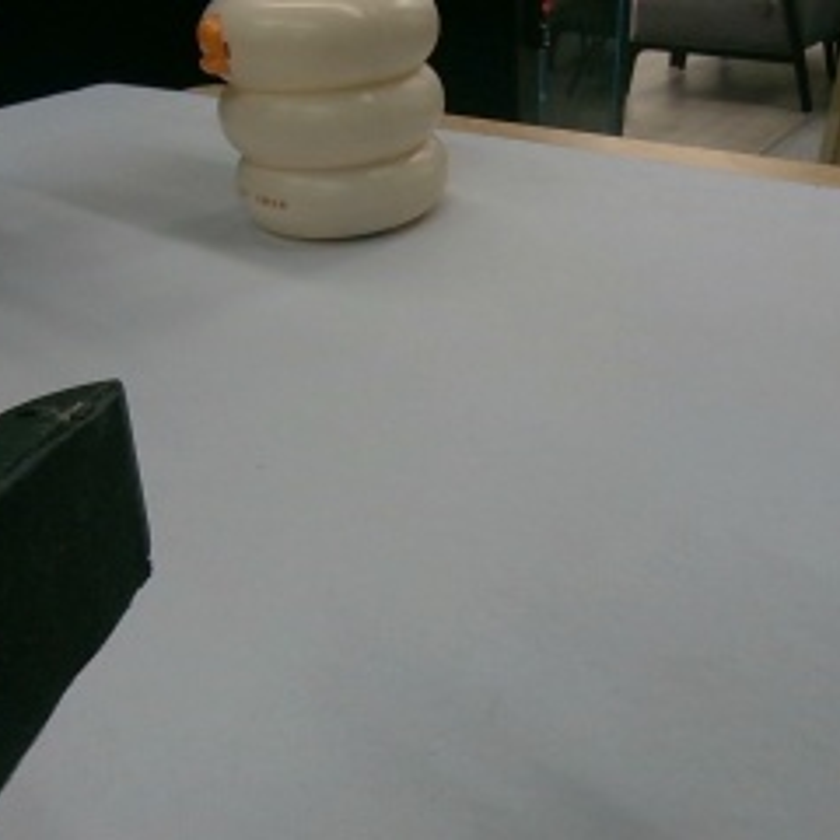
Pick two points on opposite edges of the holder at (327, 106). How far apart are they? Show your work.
True size ≈ 9.4 cm
Edge pixels: (222, 119), (439, 119)
Size in the image = 439 − 222 = 217 px
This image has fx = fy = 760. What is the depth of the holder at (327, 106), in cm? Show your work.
Distance from the camera = focal length × true size ÷ size in the image = 760 × 9.4 ÷ 217 = 32.9 cm
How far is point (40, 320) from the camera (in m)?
0.301
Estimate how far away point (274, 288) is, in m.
0.313
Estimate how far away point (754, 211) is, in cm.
36.0
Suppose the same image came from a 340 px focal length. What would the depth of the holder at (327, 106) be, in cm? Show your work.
Distance from the camera = focal length × true size ÷ size in the image = 340 × 9.4 ÷ 217 = 14.7 cm
